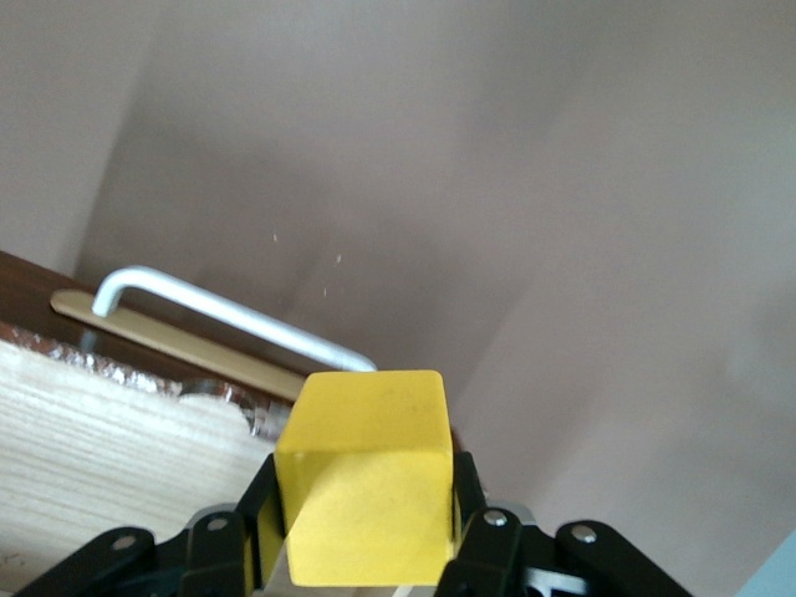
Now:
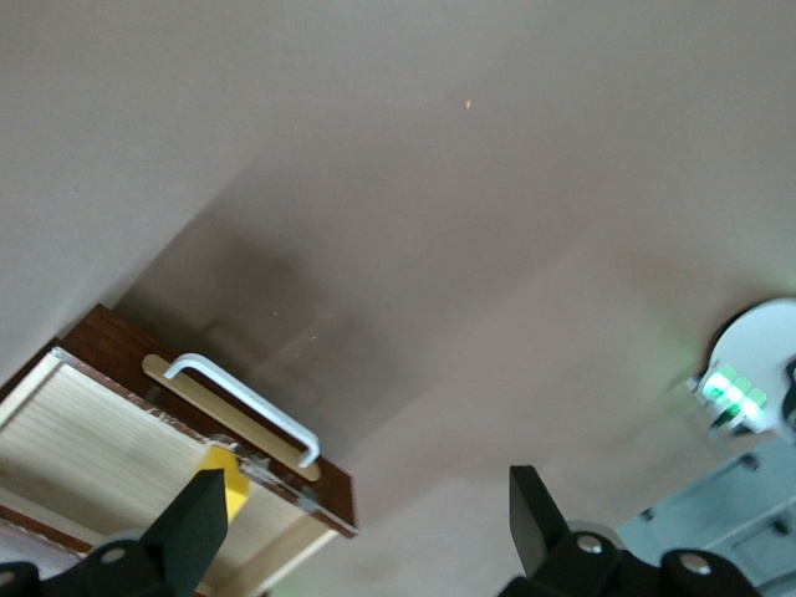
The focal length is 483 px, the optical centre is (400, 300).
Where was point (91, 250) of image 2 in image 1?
[11, 221]
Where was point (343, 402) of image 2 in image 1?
[413, 346]
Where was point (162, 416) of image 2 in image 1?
[84, 359]
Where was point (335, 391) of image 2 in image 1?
[395, 332]
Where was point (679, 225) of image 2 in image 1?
out of view
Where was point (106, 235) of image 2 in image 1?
[21, 192]
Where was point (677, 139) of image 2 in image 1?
out of view
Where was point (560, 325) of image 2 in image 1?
[682, 129]
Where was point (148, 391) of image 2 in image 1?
[56, 327]
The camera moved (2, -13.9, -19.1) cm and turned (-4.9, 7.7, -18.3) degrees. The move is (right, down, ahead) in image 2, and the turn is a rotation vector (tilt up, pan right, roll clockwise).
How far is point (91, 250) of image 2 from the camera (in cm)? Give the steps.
Match in image 1: (11, 221)
Lens distortion: small
Corrected for the turn = (11, 221) rotated by (4.9, -7.7, 18.3) degrees = (-62, 15)
Disparity in y = 15 - 250 = -235 px
Pixels from centre = 15 - 300 = -285 px
Depth = (focal length * move down - pixels from centre * move ahead) / disparity = (483 * (-13.9) - (-285) * (-19.1)) / (-235) = (-6713.7 - 5443.5) / (-235) = -12157.2 / (-235) = 51.7 cm
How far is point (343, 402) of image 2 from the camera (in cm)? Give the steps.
Match in image 1: (413, 346)
Lens distortion: small
Corrected for the turn = (413, 346) rotated by (4.9, -7.7, 18.3) degrees = (340, 297)
Disparity in y = 297 - 402 = -105 px
Pixels from centre = 297 - 300 = -3 px
Depth = (focal length * move down - pixels from centre * move ahead) / disparity = (483 * (-13.9) - (-3) * (-19.1)) / (-105) = (-6713.7 - 57.3) / (-105) = -6771 / (-105) = 64.5 cm
